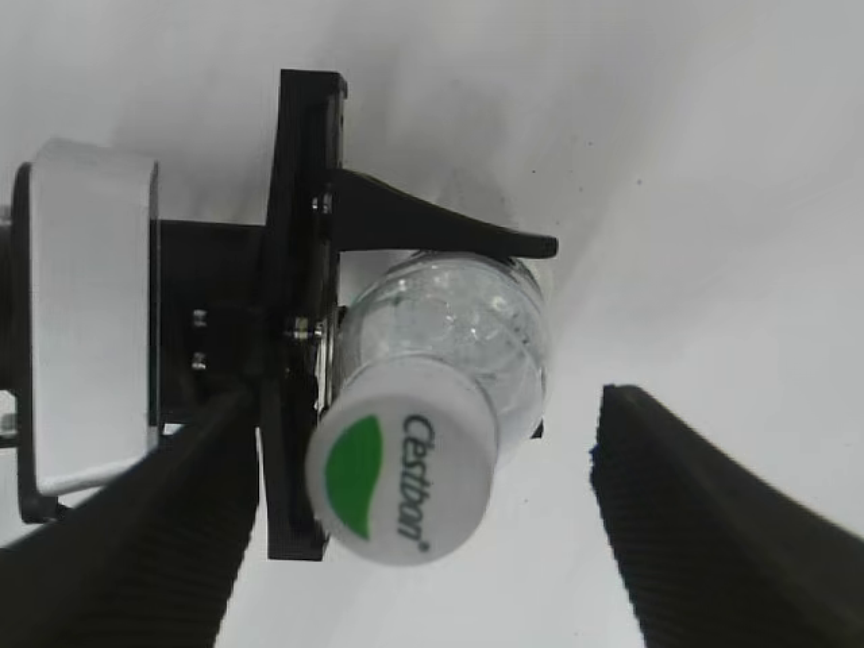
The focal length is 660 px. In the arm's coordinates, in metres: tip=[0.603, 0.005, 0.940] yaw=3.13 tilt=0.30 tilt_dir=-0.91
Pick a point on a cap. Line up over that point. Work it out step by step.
Cap: at (417, 520)
Going straight down, the gripper lands at: (428, 437)
Gap right in the picture ~ 0.001 m
Gap up in the picture ~ -0.007 m
Picture right, in the arm's axes = (cos(yaw), sin(yaw)) = (cos(3.13), sin(3.13)) = (-1.000, 0.012)
Picture up, in the arm's axes = (-sin(yaw), cos(yaw)) = (-0.012, -1.000)
Move = gap right * picture right + gap up * picture up = 0.001 * (-1.000, 0.012) + (-0.007) * (-0.012, -1.000) = (-0.001, 0.007) m
New position = tip + move = (0.603, 0.005) + (-0.001, 0.007) = (0.602, 0.012) m
Length of the move = sqrt((-0.001)**2 + 0.007**2) = 0.007 m
Lined up already (within 0.02 m)? 0.007 < 0.02, so yes
